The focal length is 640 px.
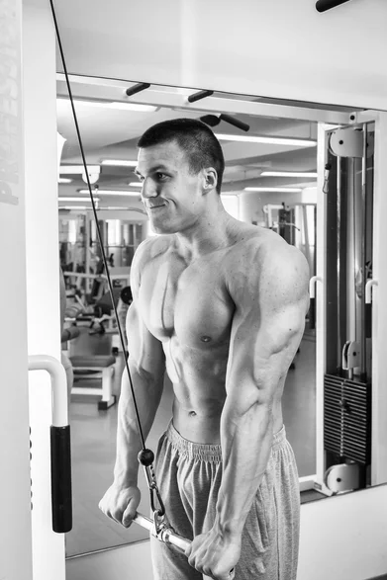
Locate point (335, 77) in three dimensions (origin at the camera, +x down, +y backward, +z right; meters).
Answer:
(-0.83, -2.48, 0.55)

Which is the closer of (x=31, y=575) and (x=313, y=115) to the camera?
(x=31, y=575)

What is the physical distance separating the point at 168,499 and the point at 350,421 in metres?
1.22

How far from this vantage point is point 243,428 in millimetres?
1542

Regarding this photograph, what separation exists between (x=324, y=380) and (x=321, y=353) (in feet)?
0.39

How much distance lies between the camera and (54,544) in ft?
6.38

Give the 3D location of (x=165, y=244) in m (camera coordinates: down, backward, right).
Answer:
(-0.13, -1.82, -0.08)

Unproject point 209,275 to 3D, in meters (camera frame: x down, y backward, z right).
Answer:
(-0.04, -1.64, 0.04)

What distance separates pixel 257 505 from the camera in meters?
1.65

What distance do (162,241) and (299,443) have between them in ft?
3.79

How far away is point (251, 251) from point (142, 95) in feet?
2.64

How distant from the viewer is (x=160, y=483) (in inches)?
70.3

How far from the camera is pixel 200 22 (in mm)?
2174

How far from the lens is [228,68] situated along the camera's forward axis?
2.25 metres

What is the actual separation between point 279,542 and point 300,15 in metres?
1.82

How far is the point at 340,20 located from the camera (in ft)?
8.04

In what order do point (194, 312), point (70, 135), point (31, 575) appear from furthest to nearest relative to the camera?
point (70, 135) → point (194, 312) → point (31, 575)

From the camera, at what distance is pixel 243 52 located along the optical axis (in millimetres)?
2269

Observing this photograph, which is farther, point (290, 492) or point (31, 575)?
point (290, 492)

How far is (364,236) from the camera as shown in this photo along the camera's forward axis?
2.66 m

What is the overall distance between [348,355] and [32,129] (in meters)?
1.57

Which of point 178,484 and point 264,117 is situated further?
point 264,117

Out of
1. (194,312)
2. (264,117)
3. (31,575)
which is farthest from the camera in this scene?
(264,117)
